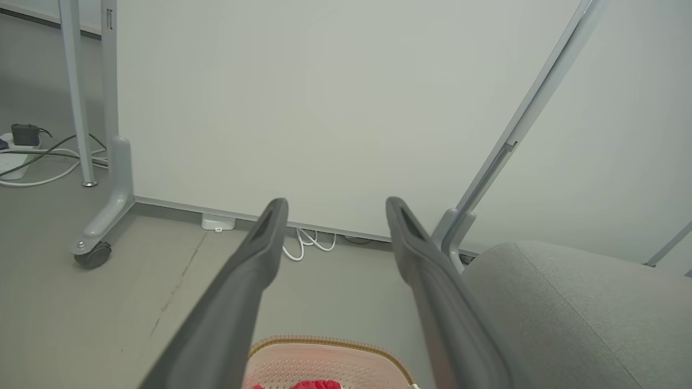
camera-to-spot at (267, 341) distance: 16 in
spatial distance the spot at (530, 129) to the spot at (611, 227): 27 in
more remote of the spot at (61, 85) and the spot at (110, 136): the spot at (61, 85)
the spot at (454, 82) compared to the spot at (530, 129), nearer: the spot at (454, 82)
estimated 3D distance, the spot at (454, 82) to the spot at (110, 136): 33 in
true distance the spot at (61, 85) to the spot at (267, 341): 59 in
depth of the spot at (611, 227): 41 in
camera depth of the spot at (597, 249): 44 in
